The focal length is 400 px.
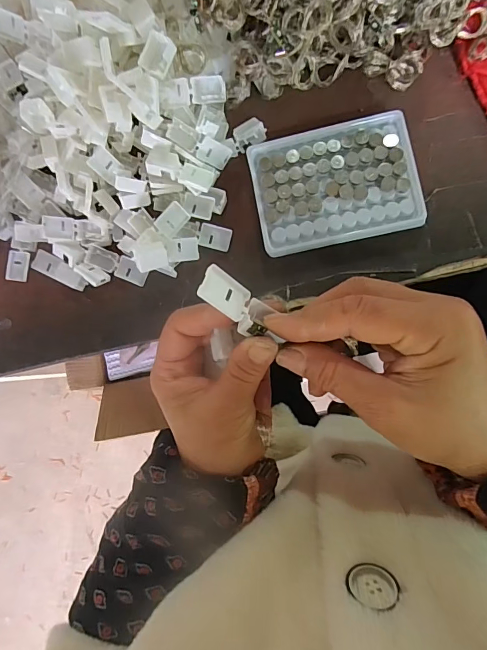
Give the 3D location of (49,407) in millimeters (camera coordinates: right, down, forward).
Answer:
(-552, 234, 1131)

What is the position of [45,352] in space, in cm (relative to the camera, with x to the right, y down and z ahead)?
(-18.3, 2.6, 36.8)

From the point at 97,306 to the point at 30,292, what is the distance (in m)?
0.065

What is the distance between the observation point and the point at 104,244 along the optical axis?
35.7 centimetres

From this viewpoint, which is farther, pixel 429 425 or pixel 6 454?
pixel 6 454

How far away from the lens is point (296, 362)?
0.206m

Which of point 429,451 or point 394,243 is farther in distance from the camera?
point 394,243

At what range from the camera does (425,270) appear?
12.87 inches

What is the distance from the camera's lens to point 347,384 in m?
0.194

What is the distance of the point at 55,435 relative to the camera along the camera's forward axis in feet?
3.717

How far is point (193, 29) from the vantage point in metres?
0.311

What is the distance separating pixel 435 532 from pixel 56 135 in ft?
1.257

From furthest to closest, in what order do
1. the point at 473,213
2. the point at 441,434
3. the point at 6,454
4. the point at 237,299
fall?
1. the point at 6,454
2. the point at 473,213
3. the point at 237,299
4. the point at 441,434

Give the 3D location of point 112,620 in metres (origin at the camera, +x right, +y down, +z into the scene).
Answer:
(-0.090, 0.204, 0.274)

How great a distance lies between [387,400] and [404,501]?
0.083m

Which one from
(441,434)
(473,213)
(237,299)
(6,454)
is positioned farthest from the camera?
(6,454)

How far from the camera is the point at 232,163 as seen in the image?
0.351m

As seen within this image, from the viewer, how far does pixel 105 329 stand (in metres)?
0.363

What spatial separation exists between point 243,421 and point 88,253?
22.1cm

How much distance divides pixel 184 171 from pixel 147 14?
0.108 meters

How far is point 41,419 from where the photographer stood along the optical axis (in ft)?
3.722

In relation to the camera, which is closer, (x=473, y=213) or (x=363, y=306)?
(x=363, y=306)

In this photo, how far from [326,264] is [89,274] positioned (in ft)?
0.679
